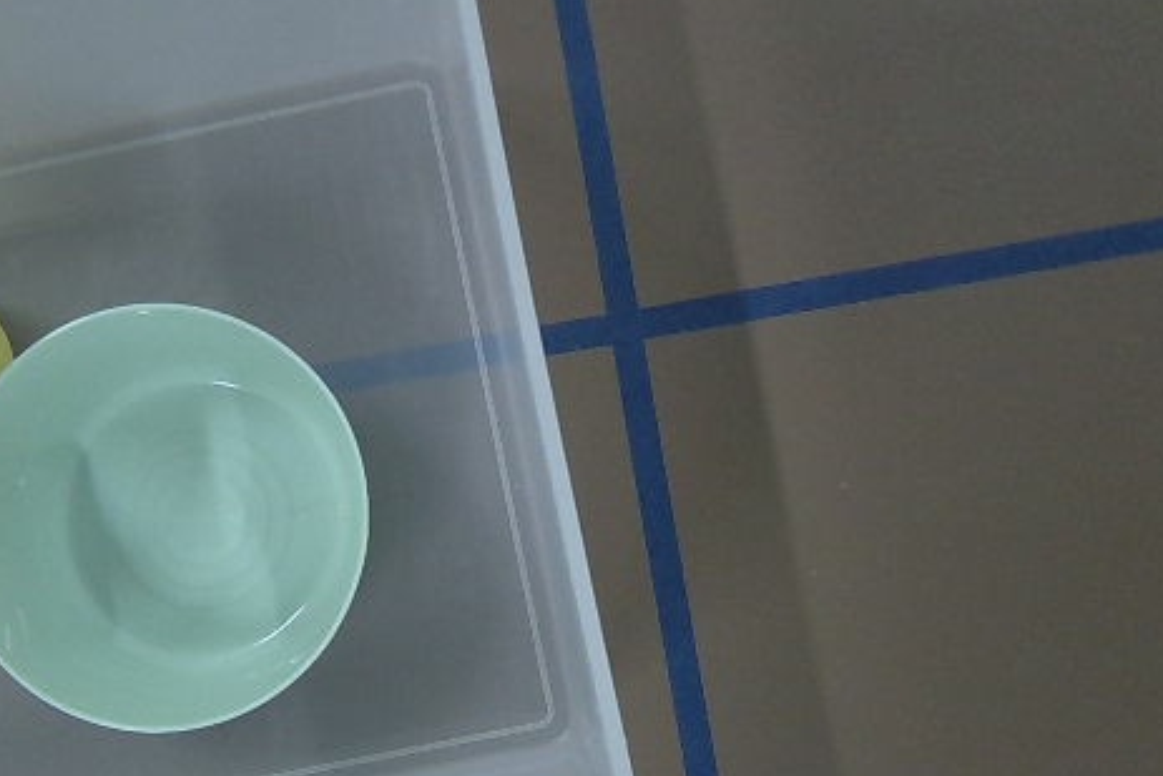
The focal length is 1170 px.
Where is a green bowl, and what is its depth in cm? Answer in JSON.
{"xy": [156, 490], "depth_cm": 36.9}
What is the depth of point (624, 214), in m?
0.368
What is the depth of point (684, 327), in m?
0.367
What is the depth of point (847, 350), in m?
0.365
